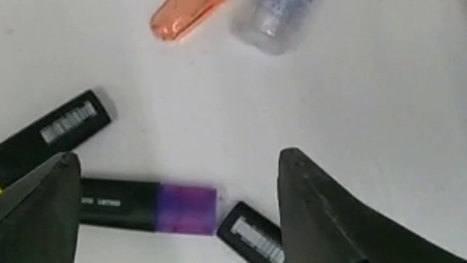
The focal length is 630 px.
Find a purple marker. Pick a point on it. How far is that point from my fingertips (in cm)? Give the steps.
Where the fingertips would meet: at (179, 164), depth ≈ 14.9 cm
Purple marker: at (151, 203), depth ≈ 33.9 cm
Forward = object depth - fingertip depth = 33.9 - 14.9 = 19.0 cm
Right of the fingertips ≈ -2.2 cm
Down from the fingertips ≈ 4.5 cm
Total distance = √(forward² + right² + down²) = √(19.0² + (-2.2)² + 4.5²) = 19.6 cm
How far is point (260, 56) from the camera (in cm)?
37.0
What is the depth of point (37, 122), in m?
0.358
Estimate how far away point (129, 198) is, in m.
0.341
